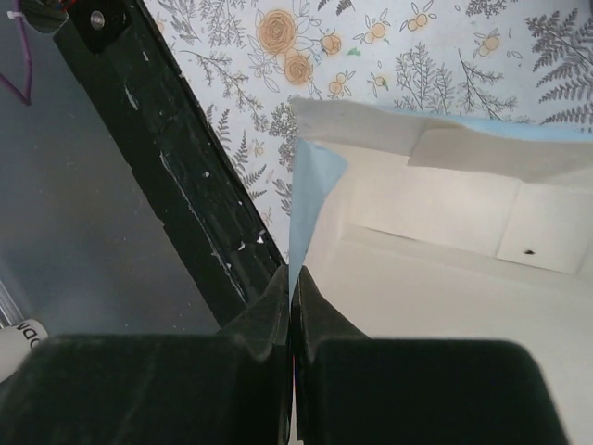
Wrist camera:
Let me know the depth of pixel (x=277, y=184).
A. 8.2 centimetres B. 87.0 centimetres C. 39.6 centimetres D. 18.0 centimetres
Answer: C.
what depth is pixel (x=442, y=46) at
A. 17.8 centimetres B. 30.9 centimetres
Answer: B.
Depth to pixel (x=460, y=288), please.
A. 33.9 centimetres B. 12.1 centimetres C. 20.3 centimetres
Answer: A.
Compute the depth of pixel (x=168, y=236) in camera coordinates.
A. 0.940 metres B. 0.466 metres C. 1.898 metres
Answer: B.
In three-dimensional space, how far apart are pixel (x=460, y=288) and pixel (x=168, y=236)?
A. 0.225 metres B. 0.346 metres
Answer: B.
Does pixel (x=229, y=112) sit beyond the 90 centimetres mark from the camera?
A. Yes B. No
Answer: B.
